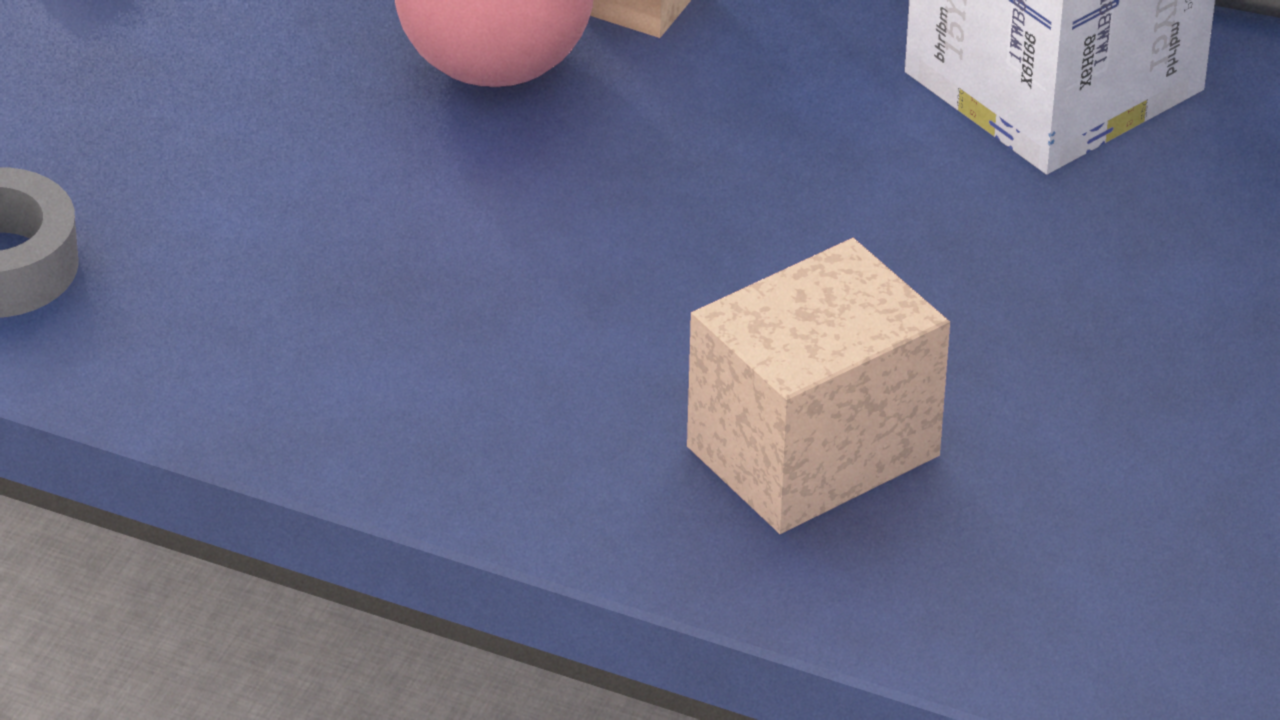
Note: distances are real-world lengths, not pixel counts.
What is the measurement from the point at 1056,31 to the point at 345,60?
24.6 cm

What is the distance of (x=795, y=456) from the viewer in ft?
4.619

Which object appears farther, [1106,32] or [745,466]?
[1106,32]

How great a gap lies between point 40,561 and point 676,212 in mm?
1114

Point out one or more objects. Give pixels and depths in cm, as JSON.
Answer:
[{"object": "box", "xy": [816, 384], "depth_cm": 139.4}]

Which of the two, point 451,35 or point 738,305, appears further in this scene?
point 451,35

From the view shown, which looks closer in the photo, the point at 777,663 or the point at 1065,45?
the point at 777,663

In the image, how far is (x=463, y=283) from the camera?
1511 mm

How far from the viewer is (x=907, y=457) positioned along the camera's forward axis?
1.443m

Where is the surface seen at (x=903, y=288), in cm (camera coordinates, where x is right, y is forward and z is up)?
(7.9, 142.7, 2.2)

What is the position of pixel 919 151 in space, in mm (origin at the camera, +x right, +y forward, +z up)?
(92, 1564, 69)

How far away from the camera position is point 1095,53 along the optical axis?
1.536 metres

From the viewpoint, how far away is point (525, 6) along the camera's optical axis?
1543mm

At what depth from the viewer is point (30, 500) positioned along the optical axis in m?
2.620

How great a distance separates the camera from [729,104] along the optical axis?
1.582 meters

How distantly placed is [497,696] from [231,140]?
38.88 inches

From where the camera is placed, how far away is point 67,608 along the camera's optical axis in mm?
2561

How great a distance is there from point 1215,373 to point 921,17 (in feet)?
0.563
